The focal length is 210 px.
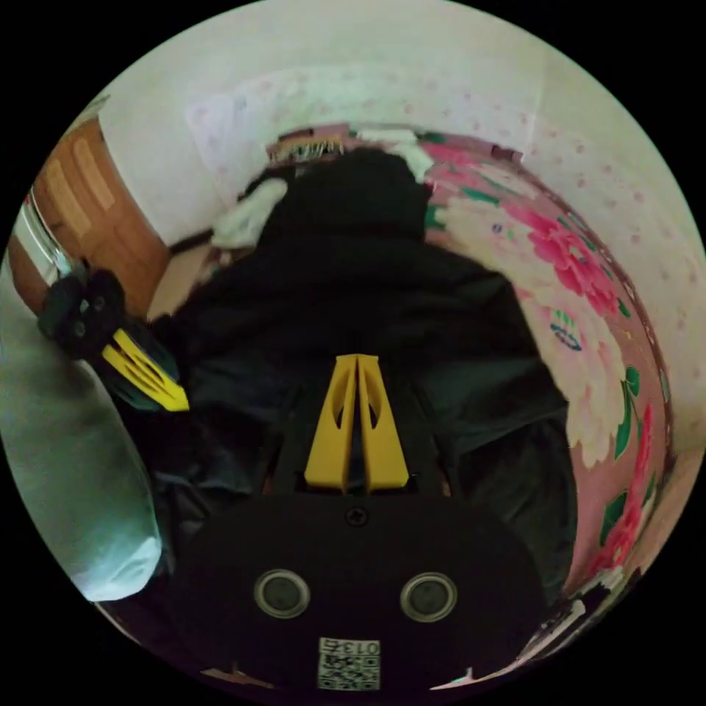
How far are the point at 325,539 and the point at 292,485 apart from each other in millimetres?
22

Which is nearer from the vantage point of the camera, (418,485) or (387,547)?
(387,547)

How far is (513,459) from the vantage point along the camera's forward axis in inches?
7.54

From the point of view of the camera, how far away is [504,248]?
0.387m

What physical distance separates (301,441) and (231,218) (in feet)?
1.650

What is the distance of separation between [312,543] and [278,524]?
1.0 cm

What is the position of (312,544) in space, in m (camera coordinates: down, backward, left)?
(0.044, -0.038, 0.010)

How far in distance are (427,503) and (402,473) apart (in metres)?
0.015

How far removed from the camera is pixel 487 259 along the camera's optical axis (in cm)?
36.1

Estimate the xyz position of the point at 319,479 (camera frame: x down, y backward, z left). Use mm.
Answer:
(38, -60, 12)

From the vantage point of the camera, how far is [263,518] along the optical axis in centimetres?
4.3

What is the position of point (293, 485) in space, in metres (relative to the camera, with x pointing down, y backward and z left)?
(0.039, -0.058, 0.020)

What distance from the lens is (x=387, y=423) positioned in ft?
0.257

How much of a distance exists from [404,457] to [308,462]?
1.30 inches

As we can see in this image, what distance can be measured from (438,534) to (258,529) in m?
0.046

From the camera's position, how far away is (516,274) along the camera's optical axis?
13.72 inches

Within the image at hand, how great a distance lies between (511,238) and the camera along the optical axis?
0.410 meters

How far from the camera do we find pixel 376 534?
0.041 metres

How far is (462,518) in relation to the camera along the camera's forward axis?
0.137ft
